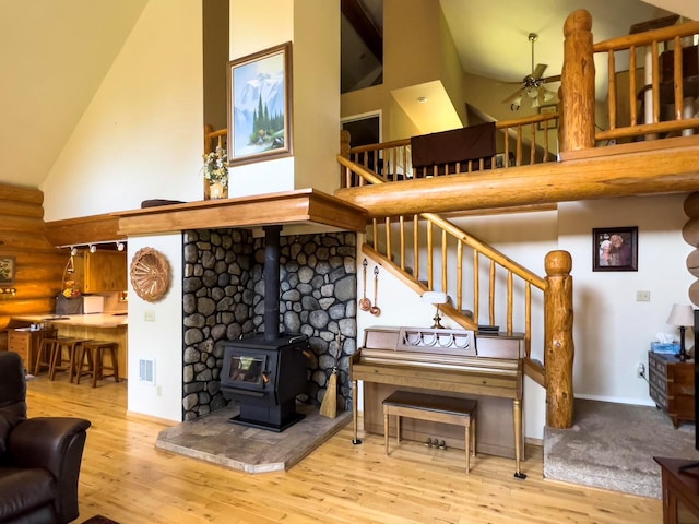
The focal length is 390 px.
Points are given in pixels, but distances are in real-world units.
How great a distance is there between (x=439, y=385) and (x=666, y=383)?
77.4 inches

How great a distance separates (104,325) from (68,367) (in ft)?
5.48

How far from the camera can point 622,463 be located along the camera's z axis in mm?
2768

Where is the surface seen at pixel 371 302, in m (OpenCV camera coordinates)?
(0.24, 0.44, 4.16)

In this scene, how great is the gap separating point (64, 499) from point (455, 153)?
4.19 m

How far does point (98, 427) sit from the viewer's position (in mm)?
4059

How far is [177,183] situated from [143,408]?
9.08ft

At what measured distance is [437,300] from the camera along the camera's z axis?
3.40 meters

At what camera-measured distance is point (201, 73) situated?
489cm

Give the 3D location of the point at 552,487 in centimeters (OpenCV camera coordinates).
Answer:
(149, 166, 285)

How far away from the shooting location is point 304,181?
361 centimetres

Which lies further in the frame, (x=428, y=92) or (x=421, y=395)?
(x=428, y=92)

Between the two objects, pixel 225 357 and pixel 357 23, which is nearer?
pixel 225 357

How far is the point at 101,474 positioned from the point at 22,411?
845mm

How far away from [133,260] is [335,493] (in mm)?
3312

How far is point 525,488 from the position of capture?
285 centimetres

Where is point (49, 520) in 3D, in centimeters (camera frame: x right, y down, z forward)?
(-167, 144, 216)

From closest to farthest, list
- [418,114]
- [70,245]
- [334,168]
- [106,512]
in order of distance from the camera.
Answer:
[106,512], [334,168], [70,245], [418,114]

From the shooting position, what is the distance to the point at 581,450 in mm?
2939

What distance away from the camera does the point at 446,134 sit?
4.14m

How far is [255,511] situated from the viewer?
2.59m

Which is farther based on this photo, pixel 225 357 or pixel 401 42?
pixel 401 42

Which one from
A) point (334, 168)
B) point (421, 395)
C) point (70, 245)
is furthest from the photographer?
point (70, 245)
